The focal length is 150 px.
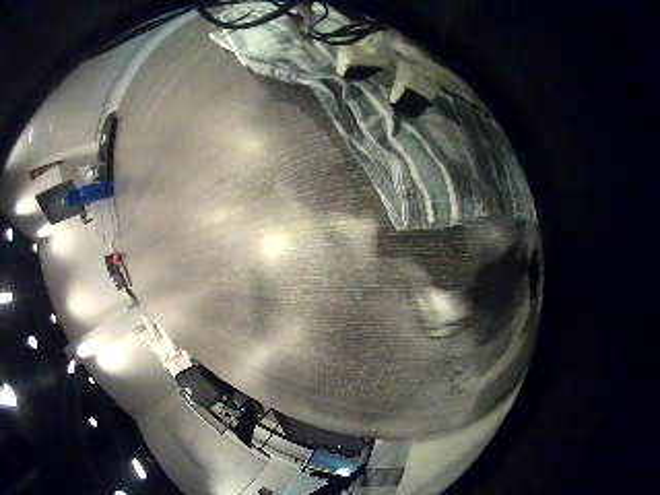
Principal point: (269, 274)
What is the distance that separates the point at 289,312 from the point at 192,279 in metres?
0.13

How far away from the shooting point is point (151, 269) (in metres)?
0.29

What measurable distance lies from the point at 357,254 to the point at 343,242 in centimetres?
1.0

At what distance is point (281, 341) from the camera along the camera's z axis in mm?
131

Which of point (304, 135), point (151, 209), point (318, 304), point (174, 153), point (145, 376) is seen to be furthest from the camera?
point (145, 376)

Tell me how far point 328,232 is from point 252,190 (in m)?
0.06

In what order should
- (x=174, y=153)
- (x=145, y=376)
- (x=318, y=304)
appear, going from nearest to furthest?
(x=318, y=304) → (x=174, y=153) → (x=145, y=376)

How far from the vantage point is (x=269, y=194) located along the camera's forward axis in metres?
0.09

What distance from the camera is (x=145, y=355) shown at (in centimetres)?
306.0

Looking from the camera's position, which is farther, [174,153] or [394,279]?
[174,153]

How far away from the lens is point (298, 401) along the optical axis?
157 millimetres

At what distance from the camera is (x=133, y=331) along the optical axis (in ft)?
10.14

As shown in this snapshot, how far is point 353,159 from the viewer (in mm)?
57

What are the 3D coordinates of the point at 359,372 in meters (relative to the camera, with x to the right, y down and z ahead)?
(0.071, 0.076, 0.096)

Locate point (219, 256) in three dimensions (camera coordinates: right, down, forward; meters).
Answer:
(-0.044, -0.016, 0.135)

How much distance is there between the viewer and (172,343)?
1.84 metres

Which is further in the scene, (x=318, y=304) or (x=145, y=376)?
(x=145, y=376)

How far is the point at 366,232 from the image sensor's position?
0.221 ft

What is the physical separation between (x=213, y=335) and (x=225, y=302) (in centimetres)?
8.8

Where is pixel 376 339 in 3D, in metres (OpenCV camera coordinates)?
(0.069, 0.041, 0.081)

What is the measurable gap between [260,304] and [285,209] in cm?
7.7

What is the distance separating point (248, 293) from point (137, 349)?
4.84 metres

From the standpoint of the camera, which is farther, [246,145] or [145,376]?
[145,376]
